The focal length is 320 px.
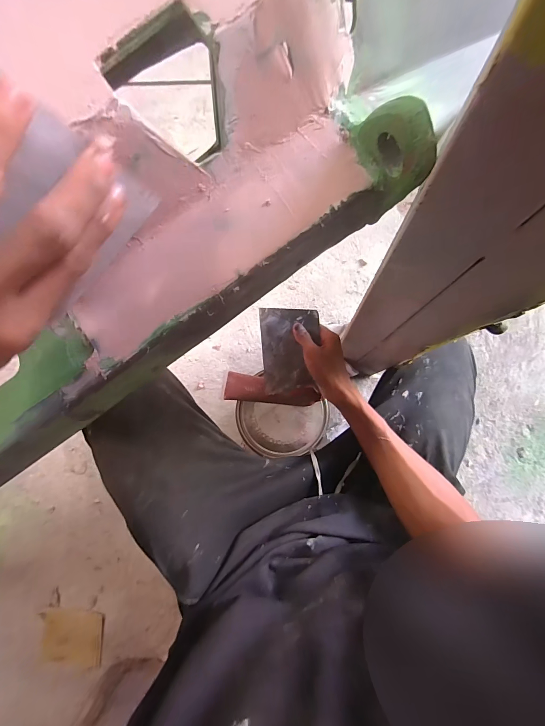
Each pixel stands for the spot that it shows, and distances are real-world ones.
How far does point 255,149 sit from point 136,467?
0.364 m

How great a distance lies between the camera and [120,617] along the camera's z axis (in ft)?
2.512

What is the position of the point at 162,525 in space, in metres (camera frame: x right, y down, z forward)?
(-0.137, 0.202, 0.393)

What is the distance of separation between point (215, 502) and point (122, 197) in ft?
1.201

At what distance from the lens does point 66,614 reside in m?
0.775

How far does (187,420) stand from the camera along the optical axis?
42.5 cm

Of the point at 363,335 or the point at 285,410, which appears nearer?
the point at 363,335

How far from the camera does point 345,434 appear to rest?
1.580 ft

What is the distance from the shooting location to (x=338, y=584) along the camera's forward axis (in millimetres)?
359

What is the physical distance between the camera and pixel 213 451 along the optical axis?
1.421 feet

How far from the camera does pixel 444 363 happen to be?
0.492 meters

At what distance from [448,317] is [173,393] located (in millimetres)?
338

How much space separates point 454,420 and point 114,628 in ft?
2.975

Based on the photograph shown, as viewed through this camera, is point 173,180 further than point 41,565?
No

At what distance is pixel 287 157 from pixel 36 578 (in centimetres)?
110.3

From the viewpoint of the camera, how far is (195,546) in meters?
0.395

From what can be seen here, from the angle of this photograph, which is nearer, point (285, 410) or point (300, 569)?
point (300, 569)

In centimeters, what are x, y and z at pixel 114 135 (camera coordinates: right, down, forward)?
(-8.2, -11.9, 16.5)

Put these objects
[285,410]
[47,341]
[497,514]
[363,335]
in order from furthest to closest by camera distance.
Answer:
1. [497,514]
2. [285,410]
3. [363,335]
4. [47,341]

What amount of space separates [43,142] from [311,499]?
461mm

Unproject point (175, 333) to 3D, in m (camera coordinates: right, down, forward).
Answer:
(-0.068, -0.021, 0.223)

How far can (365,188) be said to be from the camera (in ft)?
0.692

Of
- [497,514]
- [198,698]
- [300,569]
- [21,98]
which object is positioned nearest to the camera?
[21,98]
